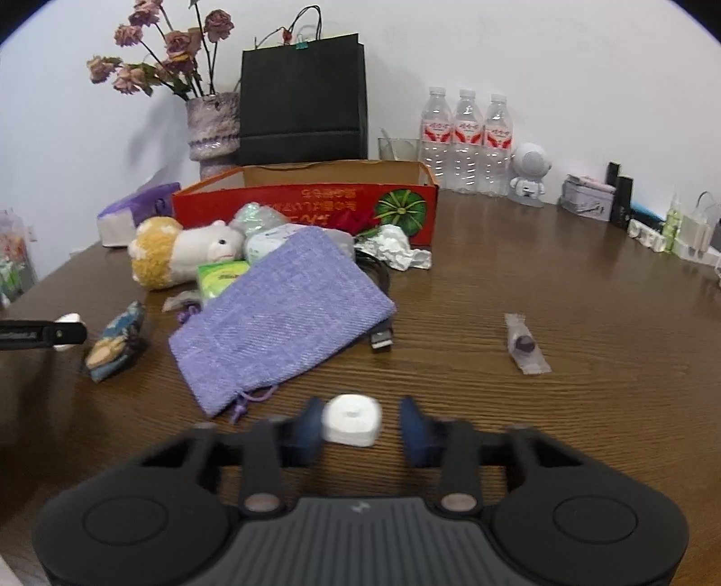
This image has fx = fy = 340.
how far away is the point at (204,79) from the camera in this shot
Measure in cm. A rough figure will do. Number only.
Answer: 57
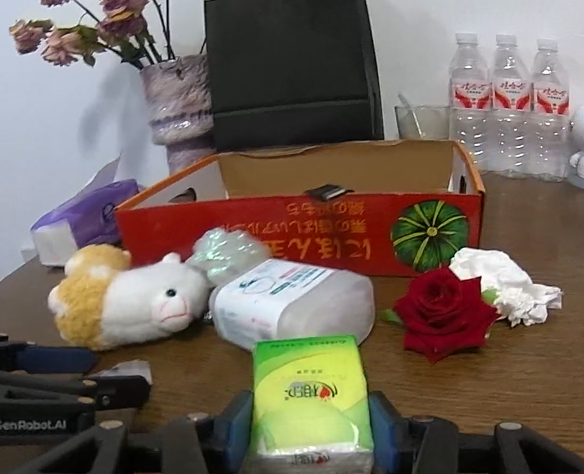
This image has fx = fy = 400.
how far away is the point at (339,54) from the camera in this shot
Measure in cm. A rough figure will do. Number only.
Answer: 51
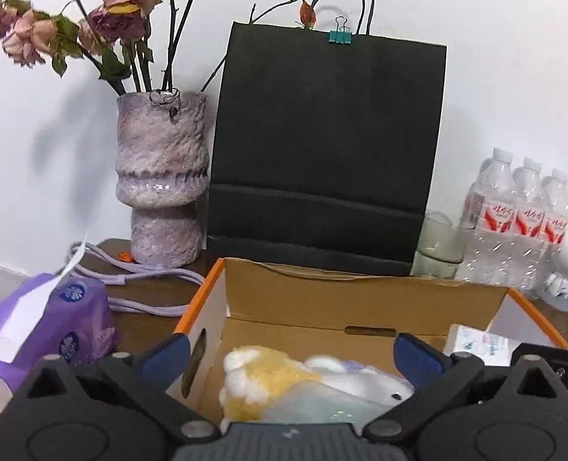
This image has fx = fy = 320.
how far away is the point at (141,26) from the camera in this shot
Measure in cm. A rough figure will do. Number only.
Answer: 26
